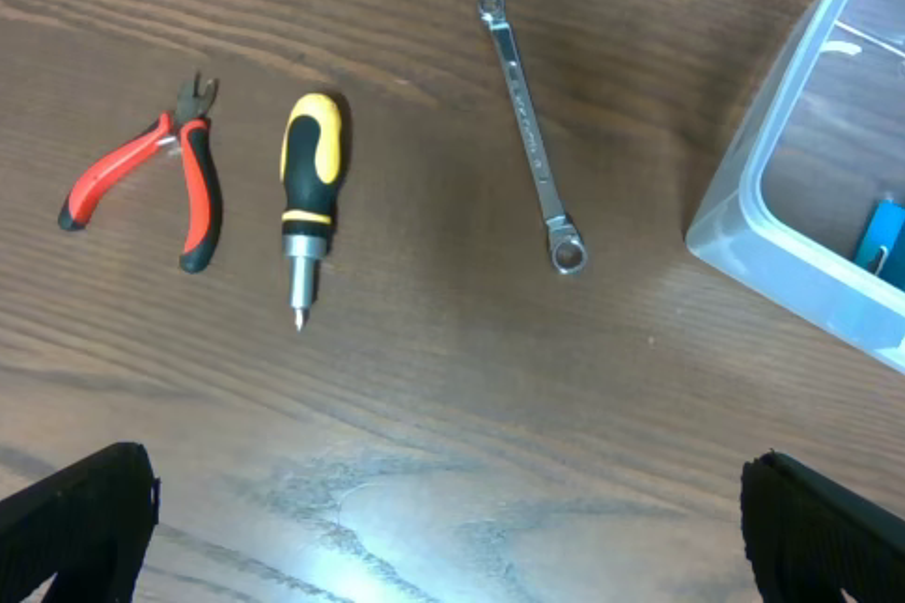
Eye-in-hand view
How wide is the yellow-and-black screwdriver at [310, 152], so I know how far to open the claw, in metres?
0.024
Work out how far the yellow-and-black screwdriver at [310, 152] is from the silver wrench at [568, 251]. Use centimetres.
14.1
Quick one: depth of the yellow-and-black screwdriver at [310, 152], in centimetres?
30.3
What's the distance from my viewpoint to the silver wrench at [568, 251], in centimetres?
32.0
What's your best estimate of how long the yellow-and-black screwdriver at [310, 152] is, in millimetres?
108
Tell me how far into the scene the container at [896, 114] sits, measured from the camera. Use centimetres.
32.9
